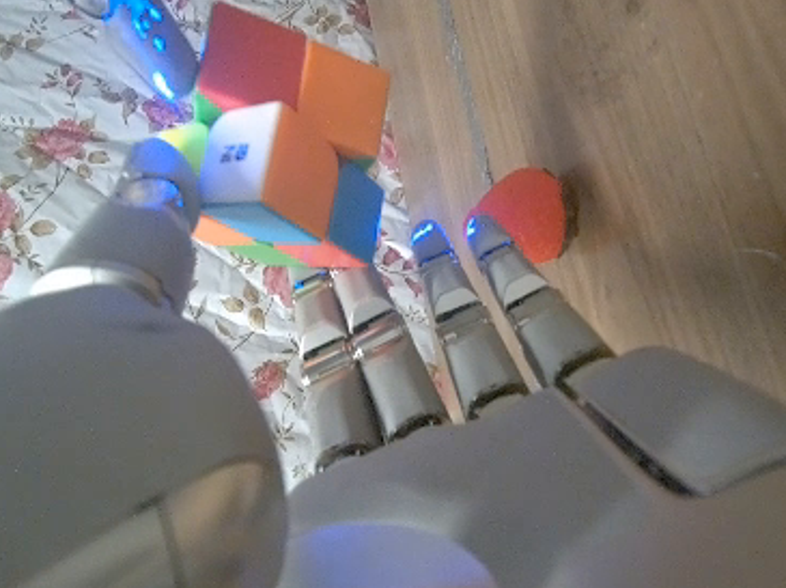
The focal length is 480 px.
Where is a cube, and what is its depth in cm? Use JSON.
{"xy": [270, 173], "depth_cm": 11.4}
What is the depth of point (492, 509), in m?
0.061
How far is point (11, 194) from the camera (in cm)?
52.5
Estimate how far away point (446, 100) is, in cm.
36.6
